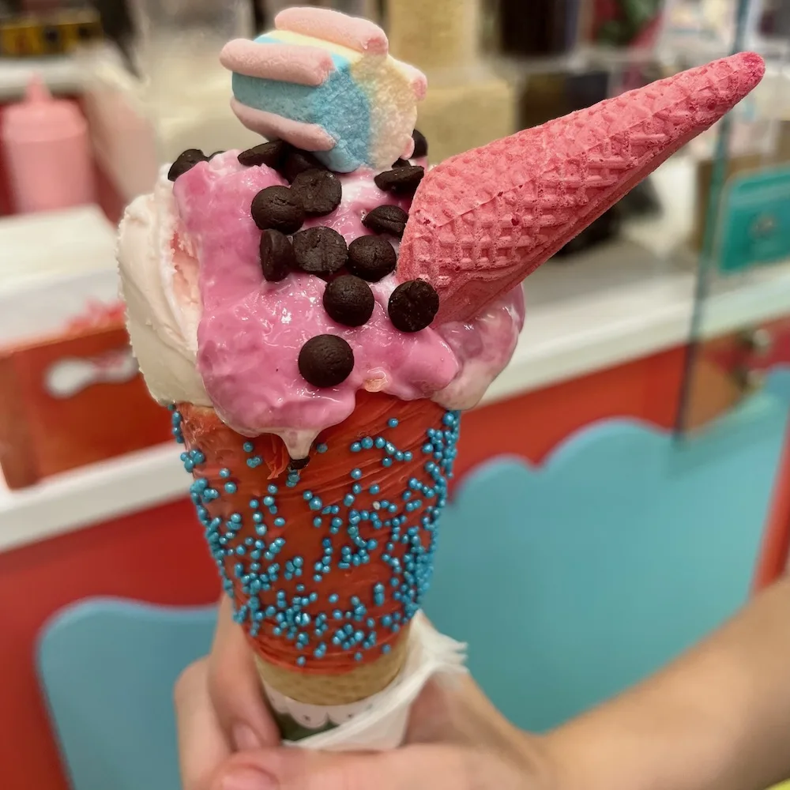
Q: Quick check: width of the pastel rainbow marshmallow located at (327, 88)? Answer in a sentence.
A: I'd say 35 mm.
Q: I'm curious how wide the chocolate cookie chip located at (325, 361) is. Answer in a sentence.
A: I'd put it at 13 mm.
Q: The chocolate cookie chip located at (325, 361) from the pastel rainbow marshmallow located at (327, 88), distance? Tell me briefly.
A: Just about 68 mm.
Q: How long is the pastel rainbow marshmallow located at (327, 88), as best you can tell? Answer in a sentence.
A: I'd put the pastel rainbow marshmallow located at (327, 88) at 50 mm.
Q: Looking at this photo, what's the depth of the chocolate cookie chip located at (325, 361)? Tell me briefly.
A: Roughly 279 mm.
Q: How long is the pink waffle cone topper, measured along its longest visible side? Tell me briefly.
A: close to 98 mm
